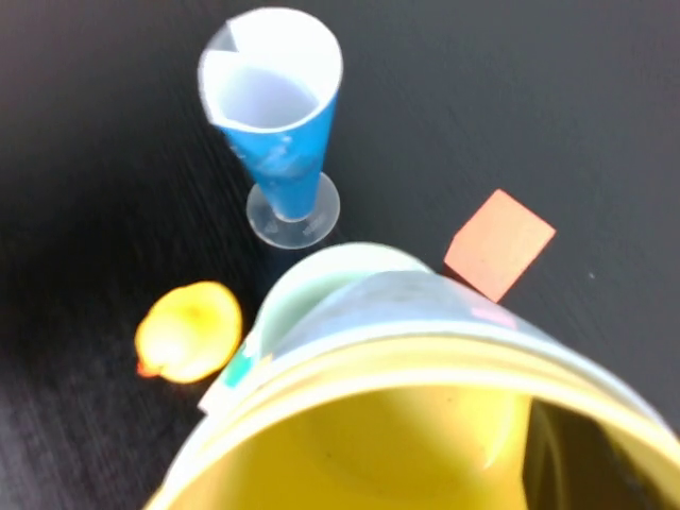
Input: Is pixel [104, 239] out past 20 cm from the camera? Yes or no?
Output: Yes.
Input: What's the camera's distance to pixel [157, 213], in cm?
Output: Pixel [157, 213] has a depth from the camera of 35.2 cm.
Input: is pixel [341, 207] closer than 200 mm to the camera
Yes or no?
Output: No.
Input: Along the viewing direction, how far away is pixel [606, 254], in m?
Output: Pixel [606, 254] appears at a camera distance of 0.347 m.
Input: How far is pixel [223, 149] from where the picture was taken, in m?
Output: The z-distance from the camera to pixel [223, 149] is 0.366 m.
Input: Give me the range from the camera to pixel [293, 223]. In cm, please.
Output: Pixel [293, 223] is at a depth of 35.0 cm.
